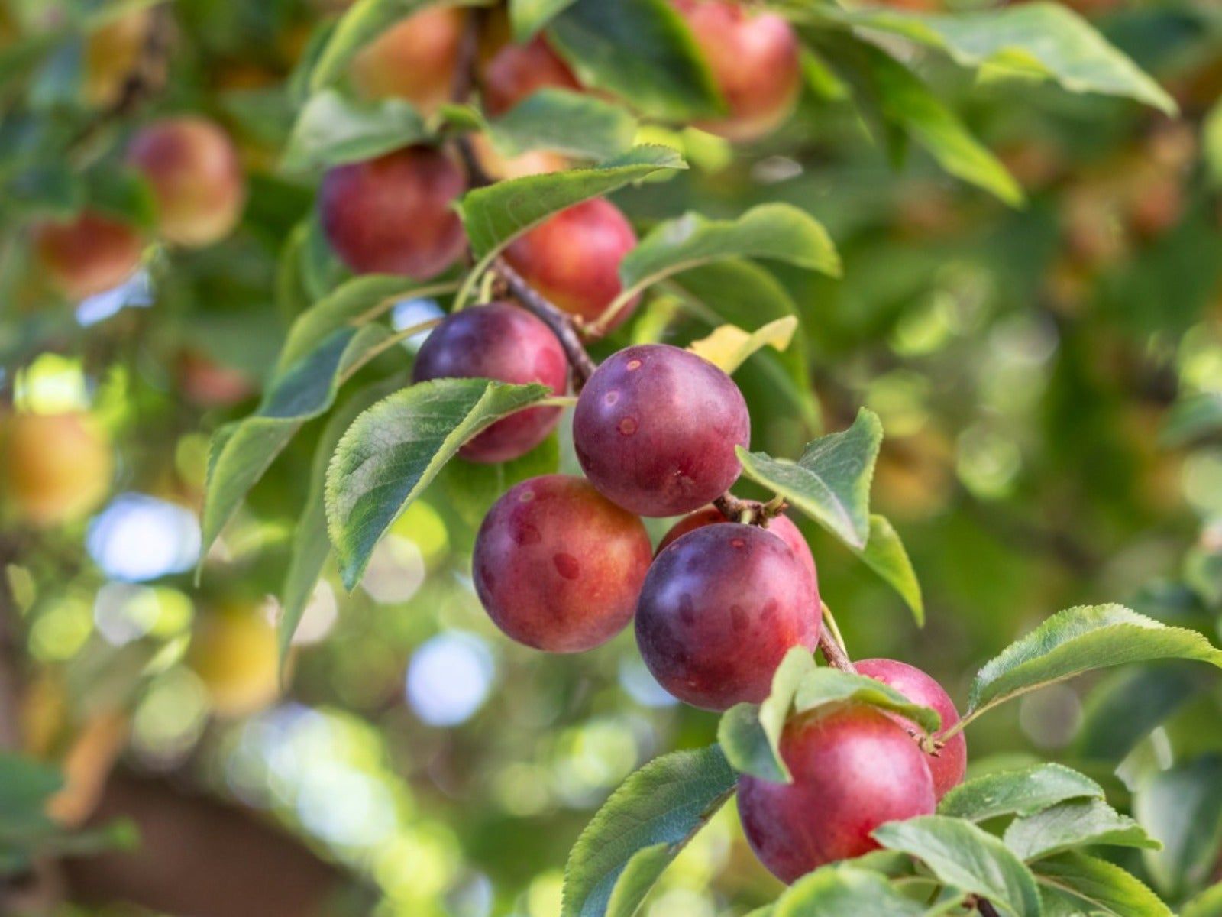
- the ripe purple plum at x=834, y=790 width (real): 32mm
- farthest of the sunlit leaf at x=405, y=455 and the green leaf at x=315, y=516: The green leaf
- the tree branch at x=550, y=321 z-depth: 454mm
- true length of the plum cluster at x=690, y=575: 122mm
